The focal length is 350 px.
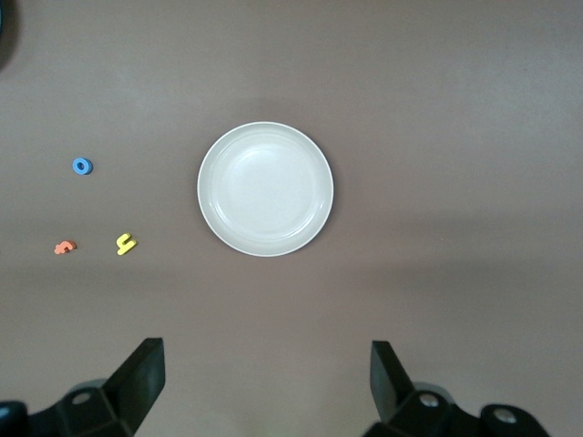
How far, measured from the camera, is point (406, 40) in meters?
0.488

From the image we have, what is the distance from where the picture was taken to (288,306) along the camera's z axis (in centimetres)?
57.8

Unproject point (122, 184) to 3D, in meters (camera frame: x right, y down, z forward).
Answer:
(-0.266, -0.055, 0.545)

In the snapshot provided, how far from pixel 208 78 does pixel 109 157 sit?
193 mm

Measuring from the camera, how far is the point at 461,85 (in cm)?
49.9

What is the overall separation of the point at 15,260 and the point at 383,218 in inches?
23.78

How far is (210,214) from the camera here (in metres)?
0.530

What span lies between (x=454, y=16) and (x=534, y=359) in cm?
55.3

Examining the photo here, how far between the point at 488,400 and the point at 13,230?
0.845 m

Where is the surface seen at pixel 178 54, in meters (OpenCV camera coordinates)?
(-0.166, -0.238, 0.502)

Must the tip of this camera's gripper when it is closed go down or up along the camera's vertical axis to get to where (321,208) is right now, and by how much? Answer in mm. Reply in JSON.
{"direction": "up", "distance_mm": 76}

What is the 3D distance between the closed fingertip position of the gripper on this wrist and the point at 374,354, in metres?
0.049

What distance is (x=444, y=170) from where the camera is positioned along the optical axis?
0.524 meters

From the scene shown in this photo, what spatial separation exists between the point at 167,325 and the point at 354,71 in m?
0.502

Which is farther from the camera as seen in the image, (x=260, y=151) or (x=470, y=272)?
(x=470, y=272)

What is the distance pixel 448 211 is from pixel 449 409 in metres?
0.481

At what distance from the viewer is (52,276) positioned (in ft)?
1.908

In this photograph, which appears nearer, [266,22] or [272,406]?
[266,22]

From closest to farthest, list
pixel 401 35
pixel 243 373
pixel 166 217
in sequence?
pixel 401 35 → pixel 166 217 → pixel 243 373

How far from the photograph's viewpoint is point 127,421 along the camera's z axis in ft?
0.382

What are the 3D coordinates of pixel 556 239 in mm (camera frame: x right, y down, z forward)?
(407, 31, 541)

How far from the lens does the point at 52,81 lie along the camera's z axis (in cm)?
51.5

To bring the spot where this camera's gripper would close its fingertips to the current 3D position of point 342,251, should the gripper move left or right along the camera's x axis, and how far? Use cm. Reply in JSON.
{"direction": "right", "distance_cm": 8.7}

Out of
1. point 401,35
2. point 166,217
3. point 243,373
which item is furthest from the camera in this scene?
point 243,373

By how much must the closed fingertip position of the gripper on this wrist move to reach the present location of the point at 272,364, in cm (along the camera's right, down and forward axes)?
(-2.5, 18.8, 43.8)

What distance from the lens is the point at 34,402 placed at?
63.5cm

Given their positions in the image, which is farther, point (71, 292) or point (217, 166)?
point (71, 292)
